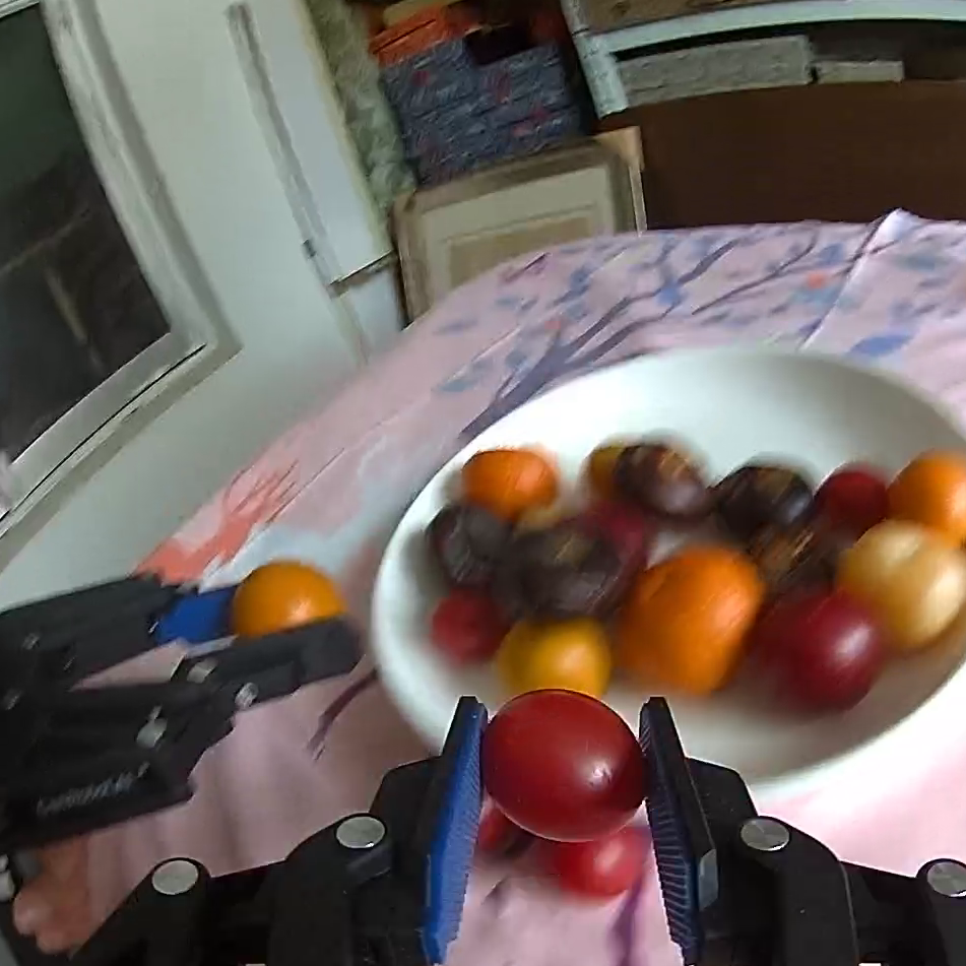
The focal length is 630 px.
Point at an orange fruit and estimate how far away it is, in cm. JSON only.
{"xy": [688, 616], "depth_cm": 18.2}
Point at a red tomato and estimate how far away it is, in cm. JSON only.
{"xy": [602, 867], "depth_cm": 15.5}
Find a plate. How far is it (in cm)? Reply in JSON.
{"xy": [812, 413], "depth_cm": 28.6}
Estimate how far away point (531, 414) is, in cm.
32.9
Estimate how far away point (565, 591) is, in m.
0.184
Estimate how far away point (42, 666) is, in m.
0.146
